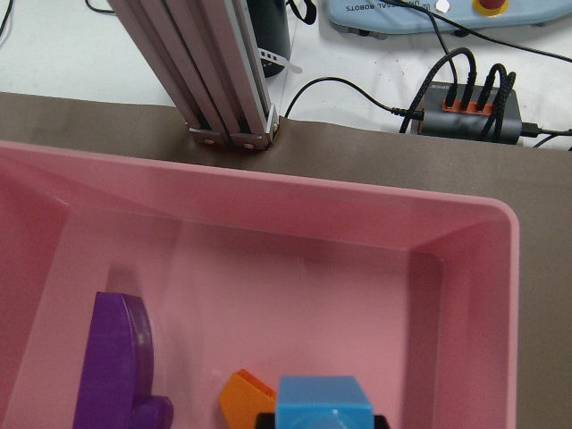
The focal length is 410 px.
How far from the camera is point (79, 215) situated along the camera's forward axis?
341 millimetres

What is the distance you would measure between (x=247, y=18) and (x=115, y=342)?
0.222 meters

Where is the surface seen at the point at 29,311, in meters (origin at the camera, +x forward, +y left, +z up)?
(0.315, 0.197, -0.075)

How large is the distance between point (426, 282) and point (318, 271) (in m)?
0.079

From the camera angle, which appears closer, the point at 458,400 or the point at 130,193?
the point at 458,400

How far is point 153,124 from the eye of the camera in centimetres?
36.1

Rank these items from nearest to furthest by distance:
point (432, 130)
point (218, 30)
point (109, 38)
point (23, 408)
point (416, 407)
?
point (218, 30) < point (416, 407) < point (23, 408) < point (432, 130) < point (109, 38)

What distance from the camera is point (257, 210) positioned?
0.280 meters

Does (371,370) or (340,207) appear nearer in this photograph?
(340,207)

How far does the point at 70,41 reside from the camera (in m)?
0.536

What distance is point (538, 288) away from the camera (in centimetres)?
29.3

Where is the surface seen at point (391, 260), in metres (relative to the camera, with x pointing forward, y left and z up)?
(0.307, -0.078, -0.035)

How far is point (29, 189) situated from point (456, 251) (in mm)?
304

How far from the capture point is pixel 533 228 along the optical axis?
305mm

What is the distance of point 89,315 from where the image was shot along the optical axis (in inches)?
12.47

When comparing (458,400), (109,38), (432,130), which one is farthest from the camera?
(109,38)

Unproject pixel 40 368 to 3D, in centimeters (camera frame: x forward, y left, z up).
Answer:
(30.9, 18.5, -11.7)

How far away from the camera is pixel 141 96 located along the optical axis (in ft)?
1.640

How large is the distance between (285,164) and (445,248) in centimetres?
13.8

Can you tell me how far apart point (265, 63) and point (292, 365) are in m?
0.326

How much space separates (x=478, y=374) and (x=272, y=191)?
0.495 feet

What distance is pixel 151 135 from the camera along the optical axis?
14.11 inches

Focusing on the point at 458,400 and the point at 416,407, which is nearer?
the point at 458,400
